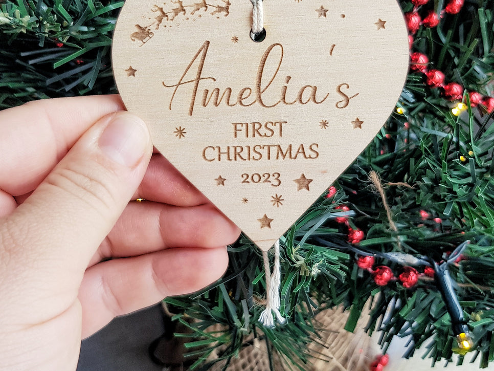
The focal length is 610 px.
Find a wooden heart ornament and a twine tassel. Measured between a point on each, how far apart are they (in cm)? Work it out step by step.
Wooden heart ornament: at (265, 84), depth ≈ 19.4 cm
Twine tassel: at (272, 290), depth ≈ 19.8 cm
Gap in the image plane ≈ 6.7 cm
Depth gap = 19.8 - 19.4 = 0.4 cm
Straight-line distance = √(gap in the image plane² + depth gap²) = √(6.7² + 0.4²) = 6.7 cm
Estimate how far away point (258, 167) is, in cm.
19.9
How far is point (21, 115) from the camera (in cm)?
20.5
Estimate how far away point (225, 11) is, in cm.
19.3
